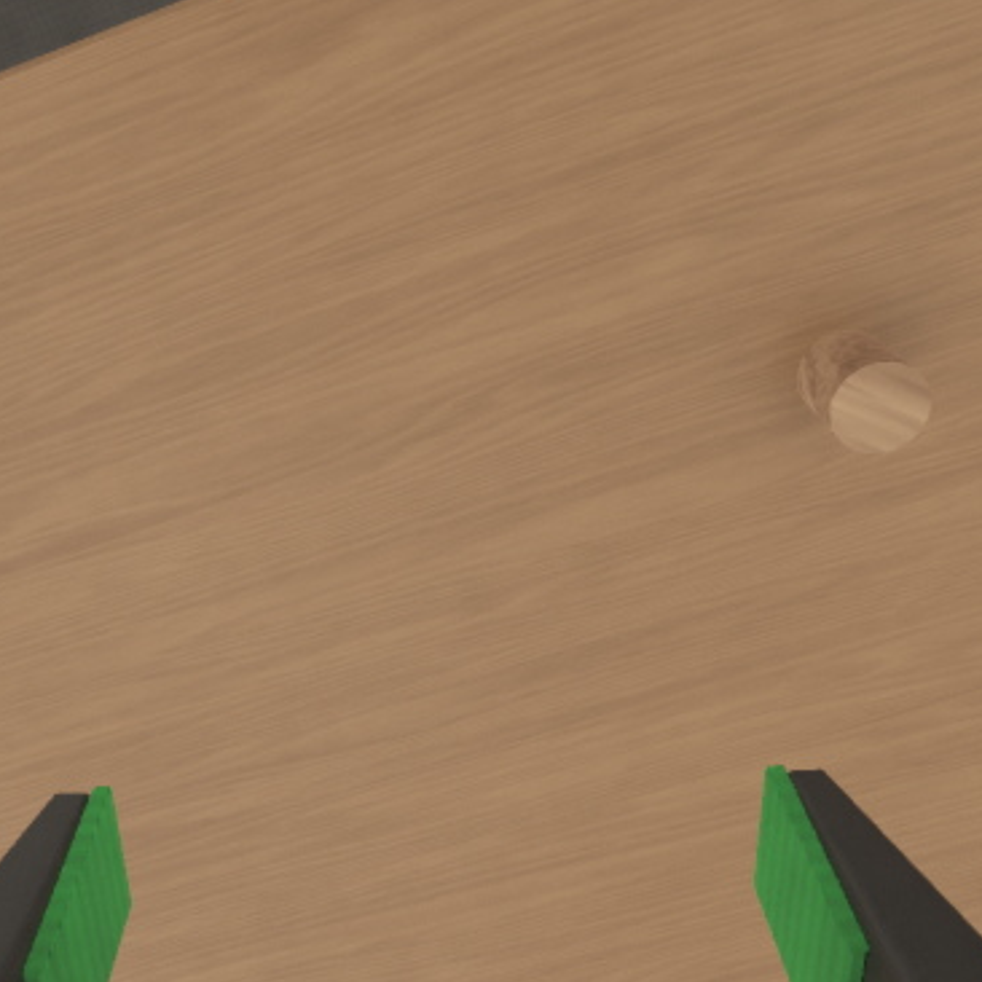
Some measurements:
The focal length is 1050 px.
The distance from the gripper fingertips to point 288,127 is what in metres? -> ~0.198m
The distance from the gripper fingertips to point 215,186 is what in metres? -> ~0.199m
